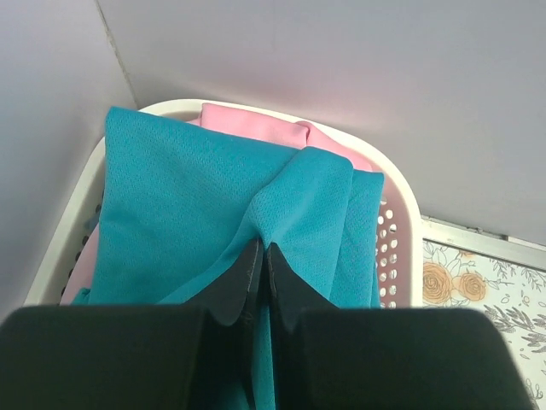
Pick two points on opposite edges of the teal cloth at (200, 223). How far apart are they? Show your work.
Physical span ≈ 15.2 cm
Edges: (102, 206), (373, 253)
Apparent span = √((373 − 102)² + (253 − 206)²) = 275 px
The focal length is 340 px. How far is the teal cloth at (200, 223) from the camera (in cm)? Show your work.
Distance = focal length × physical span ÷ apparent span = 340 × 15.2 ÷ 275 = 18.8 cm
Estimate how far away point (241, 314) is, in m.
0.07
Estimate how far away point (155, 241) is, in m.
0.18
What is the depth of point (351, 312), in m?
0.03
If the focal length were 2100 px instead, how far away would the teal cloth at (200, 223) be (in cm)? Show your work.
Distance = focal length × physical span ÷ apparent span = 2100 × 15.2 ÷ 275 = 116.1 cm
